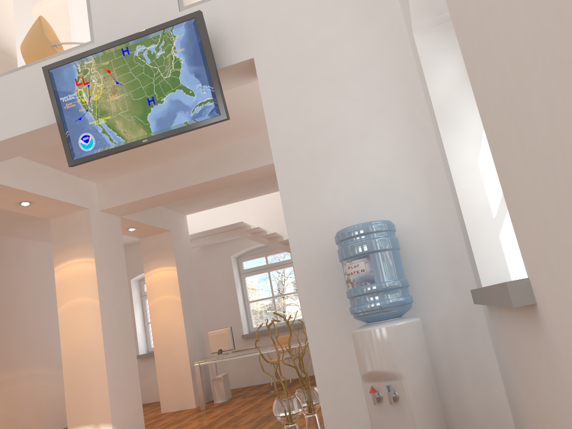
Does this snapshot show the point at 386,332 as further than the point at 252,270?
No

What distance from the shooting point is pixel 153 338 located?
847 cm

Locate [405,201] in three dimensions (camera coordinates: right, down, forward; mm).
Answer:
(790, -83, 3268)

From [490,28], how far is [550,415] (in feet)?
4.35

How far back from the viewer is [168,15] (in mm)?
4026

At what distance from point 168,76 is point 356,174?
5.24 ft

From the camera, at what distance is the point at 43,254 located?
30.6 ft

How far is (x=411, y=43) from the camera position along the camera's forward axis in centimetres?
334

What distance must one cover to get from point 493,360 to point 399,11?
7.90 ft

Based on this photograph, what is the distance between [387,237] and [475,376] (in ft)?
3.31

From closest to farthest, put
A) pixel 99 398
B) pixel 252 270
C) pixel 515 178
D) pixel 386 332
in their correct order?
1. pixel 515 178
2. pixel 386 332
3. pixel 99 398
4. pixel 252 270

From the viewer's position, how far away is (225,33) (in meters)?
3.85

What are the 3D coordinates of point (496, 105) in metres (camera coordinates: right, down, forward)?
(0.59, -0.30, 1.39)

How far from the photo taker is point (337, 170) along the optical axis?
3.43m

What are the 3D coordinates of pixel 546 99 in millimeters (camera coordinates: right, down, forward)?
(510, -226, 969)

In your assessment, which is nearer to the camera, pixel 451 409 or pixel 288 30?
pixel 451 409

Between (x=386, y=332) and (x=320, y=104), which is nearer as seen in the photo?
(x=386, y=332)

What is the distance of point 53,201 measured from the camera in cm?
606

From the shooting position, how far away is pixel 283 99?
3630 millimetres

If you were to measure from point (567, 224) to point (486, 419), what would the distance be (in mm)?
2323

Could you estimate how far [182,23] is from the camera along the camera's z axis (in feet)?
12.0

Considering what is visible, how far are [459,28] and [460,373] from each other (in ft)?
7.04

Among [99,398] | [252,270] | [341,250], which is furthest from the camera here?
[252,270]
